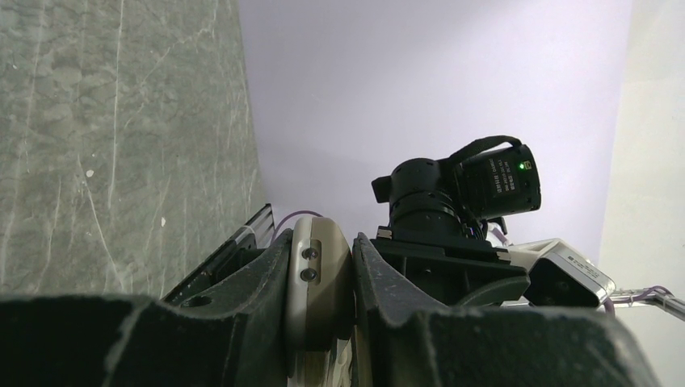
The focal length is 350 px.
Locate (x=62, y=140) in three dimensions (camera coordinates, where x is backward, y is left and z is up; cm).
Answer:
(-24.3, 19.7, 3.9)

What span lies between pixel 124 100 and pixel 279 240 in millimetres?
279

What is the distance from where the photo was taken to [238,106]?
66.3cm

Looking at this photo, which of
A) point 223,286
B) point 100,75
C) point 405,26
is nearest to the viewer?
point 223,286

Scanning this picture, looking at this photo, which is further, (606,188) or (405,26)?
(606,188)

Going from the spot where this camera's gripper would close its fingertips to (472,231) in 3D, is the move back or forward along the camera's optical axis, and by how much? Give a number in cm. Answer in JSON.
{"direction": "forward", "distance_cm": 13.9}

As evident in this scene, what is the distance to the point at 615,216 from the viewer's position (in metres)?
0.881

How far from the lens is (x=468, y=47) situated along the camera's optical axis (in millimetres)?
765

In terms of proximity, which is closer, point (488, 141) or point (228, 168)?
point (488, 141)

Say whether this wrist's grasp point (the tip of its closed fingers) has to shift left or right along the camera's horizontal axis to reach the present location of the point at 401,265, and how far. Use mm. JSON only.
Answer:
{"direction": "right", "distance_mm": 42}

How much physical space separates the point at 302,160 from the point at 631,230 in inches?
33.73

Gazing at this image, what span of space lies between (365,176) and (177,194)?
0.483m

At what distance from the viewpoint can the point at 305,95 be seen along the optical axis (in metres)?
0.781

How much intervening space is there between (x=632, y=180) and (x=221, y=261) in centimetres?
97.8

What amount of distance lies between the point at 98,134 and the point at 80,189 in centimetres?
5.2

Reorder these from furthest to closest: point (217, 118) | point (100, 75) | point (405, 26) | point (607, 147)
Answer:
point (607, 147)
point (405, 26)
point (217, 118)
point (100, 75)

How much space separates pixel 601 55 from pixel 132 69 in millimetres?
922

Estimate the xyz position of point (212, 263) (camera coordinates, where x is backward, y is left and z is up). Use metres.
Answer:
(-0.473, 0.176, -0.092)

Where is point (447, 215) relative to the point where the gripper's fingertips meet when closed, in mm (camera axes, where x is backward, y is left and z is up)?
(-115, -87, 2)

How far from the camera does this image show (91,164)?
0.883 ft

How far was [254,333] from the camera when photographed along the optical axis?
0.065 meters

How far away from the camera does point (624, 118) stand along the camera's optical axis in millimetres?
825

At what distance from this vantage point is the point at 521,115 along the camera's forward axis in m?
0.798

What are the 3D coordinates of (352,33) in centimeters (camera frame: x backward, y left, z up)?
(-76.0, -2.4, 35.6)

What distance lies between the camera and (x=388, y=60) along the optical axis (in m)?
0.770

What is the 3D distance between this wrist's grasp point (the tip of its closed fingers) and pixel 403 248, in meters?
0.081

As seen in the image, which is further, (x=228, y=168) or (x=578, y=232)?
(x=578, y=232)
